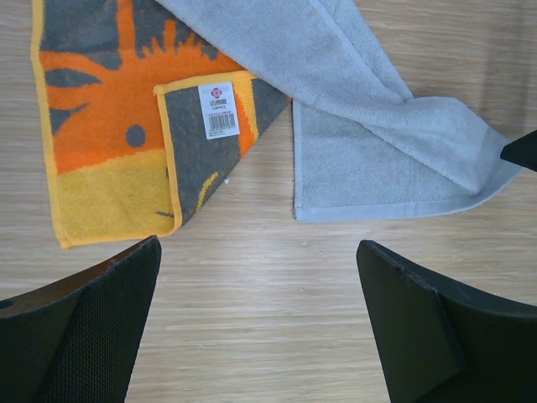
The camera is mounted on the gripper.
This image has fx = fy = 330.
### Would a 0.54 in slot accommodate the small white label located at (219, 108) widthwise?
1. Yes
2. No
2

